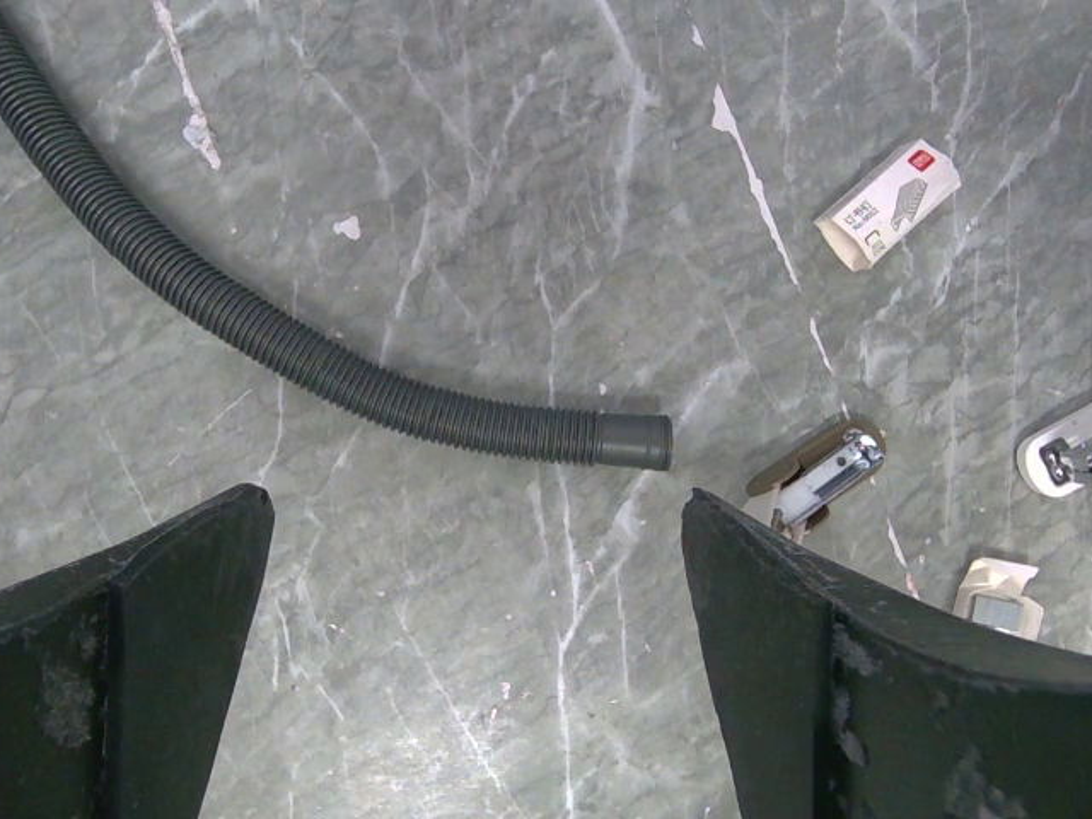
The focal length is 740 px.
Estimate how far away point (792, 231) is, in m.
0.34
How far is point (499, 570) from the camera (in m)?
0.34
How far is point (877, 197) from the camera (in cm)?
31.6
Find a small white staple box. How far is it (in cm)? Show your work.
Location: (913, 180)
Edges: (867, 178), (911, 227)
Span in pixels = √((911 - 867)² + (227 - 178)²) = 66 px
Physical span ≈ 2.9 cm
Distance = focal length × physical span / span in pixels = 740 × 2.9 / 66 = 32.5 cm
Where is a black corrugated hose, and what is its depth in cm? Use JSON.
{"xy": [543, 434], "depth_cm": 31.5}
